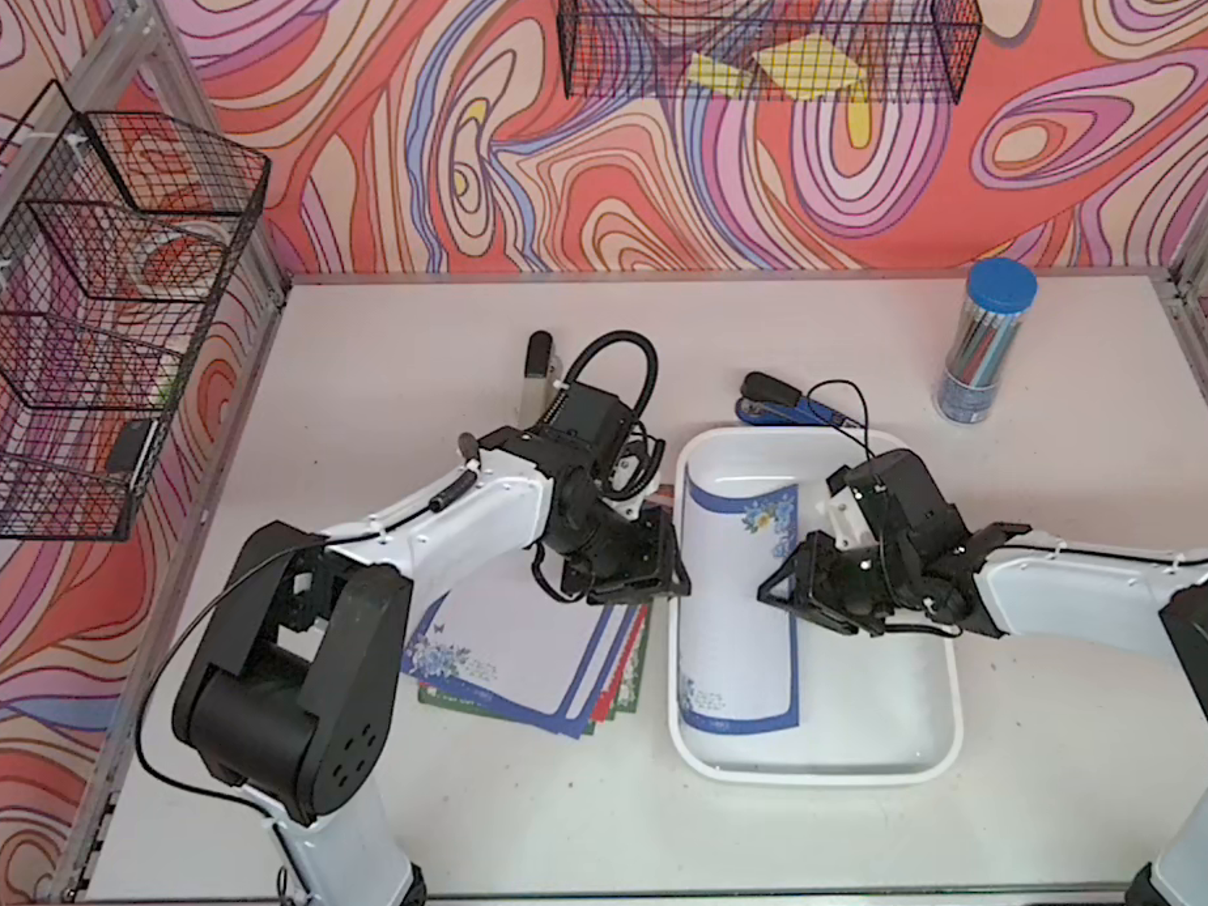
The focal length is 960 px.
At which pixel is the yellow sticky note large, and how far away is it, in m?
(808, 67), 0.925 m
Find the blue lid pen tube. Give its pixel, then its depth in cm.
(1002, 292), 94.9 cm
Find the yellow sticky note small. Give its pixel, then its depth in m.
(728, 81), 0.850 m
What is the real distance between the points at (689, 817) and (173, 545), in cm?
62.6
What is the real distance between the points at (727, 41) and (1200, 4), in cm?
49.5
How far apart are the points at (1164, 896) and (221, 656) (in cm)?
62.1
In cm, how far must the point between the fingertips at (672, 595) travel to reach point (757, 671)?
10.3
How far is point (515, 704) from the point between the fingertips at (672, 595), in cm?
17.3
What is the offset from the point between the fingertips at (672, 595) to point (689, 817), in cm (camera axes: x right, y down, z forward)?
1.6, 17.7, -6.5
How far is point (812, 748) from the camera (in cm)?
85.4
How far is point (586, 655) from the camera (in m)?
0.909
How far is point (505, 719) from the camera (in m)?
0.868
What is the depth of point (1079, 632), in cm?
61.3
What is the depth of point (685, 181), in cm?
117.2
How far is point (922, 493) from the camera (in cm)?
75.3
